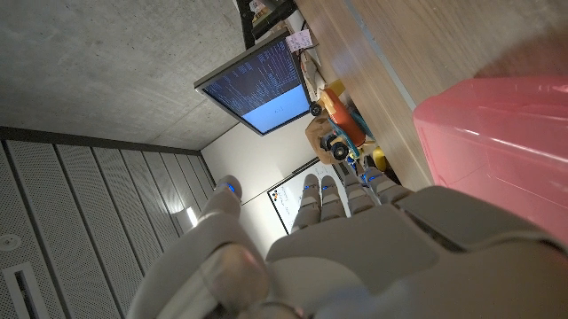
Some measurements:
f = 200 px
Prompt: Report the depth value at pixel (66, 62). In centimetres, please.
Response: I'd say 95.7cm.

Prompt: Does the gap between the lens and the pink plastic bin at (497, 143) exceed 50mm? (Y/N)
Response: Y

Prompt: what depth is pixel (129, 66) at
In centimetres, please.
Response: Depth: 113.7cm.

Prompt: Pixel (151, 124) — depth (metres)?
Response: About 1.675m.

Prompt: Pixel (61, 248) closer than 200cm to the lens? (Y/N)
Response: Y

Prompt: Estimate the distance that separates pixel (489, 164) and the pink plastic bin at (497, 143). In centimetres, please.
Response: Approximately 2.0cm.

